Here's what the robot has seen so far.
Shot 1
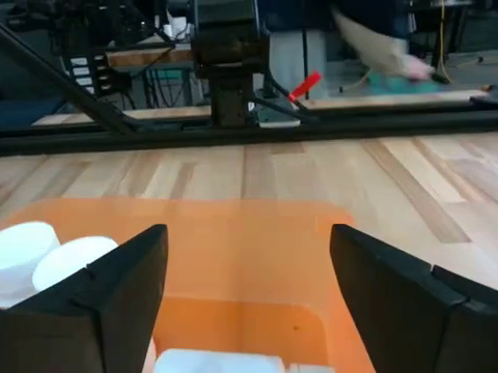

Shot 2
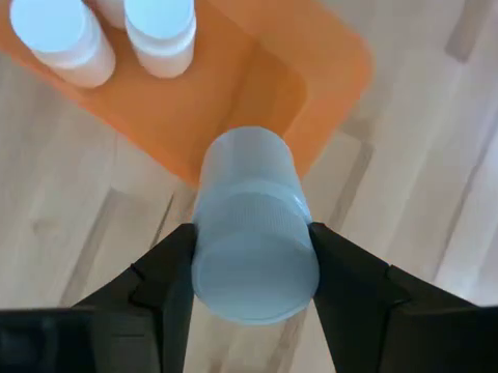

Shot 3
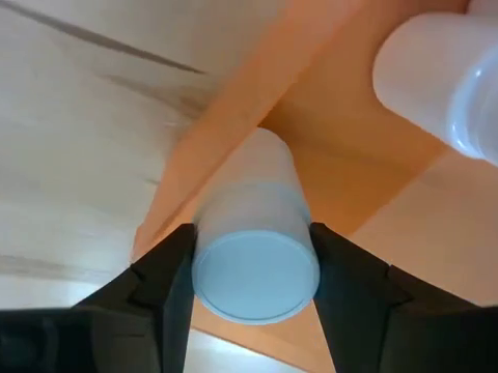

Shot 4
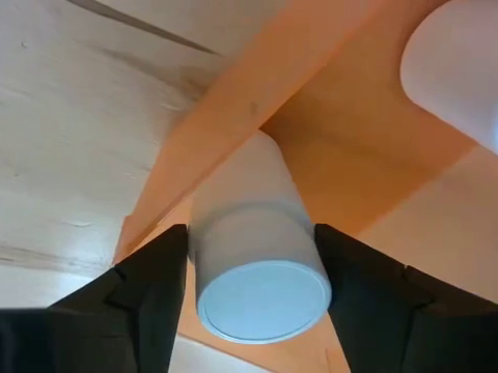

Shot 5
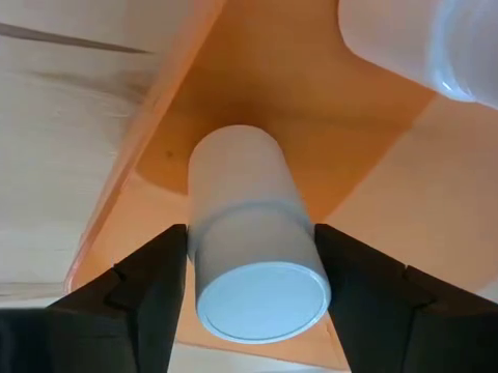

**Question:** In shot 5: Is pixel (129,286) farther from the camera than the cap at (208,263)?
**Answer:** Nope.

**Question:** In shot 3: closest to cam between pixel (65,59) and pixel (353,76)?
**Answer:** The nearer one is pixel (65,59).

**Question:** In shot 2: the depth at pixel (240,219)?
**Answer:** I'd say 9.2cm.

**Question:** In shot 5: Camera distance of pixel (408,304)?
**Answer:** I'd estimate 6.4cm.

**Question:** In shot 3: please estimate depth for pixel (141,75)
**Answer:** Its depth is about 13.1cm.

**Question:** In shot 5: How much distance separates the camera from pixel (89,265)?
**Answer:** The camera is 16.4cm from pixel (89,265).

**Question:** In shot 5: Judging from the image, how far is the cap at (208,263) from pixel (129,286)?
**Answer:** Best guess: 2.5cm.

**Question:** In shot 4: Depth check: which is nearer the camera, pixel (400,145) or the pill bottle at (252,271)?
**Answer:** The pill bottle at (252,271) is nearer.

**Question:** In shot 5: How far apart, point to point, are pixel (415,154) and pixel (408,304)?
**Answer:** Around 12.9cm, point to point.

